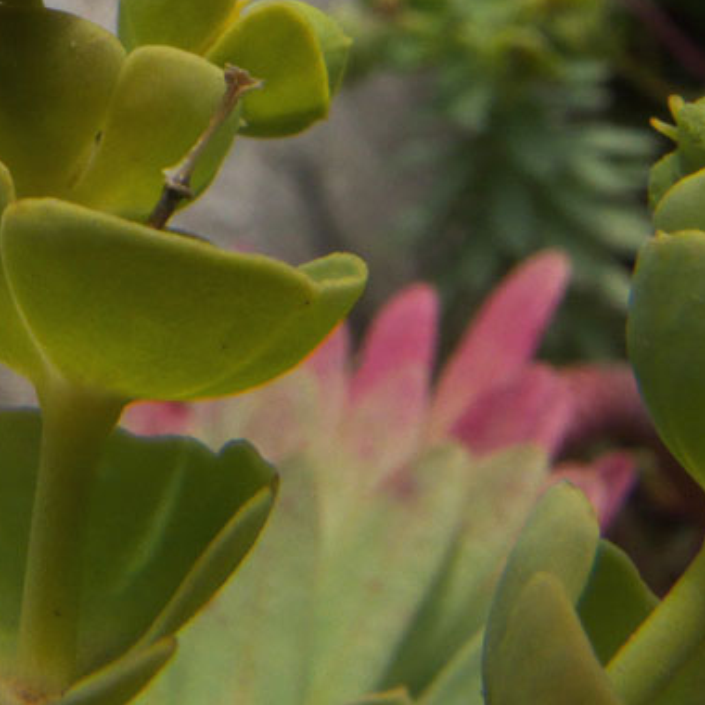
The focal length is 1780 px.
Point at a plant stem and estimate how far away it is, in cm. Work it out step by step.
Pixel: (60, 527)
Endpoints: (45, 691), (78, 386)
Size in the image = √((78 − 45)² + (691 − 386)²) = 307 px
Real size ≈ 1.0 cm
Distance = focal length × real size ÷ size in the image = 1780 × 1.0 ÷ 307 = 5.8 cm
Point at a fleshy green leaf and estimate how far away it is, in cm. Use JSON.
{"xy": [127, 531], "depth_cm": 6.5}
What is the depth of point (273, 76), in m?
0.062
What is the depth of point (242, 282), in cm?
5.3
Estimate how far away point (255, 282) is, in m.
0.053
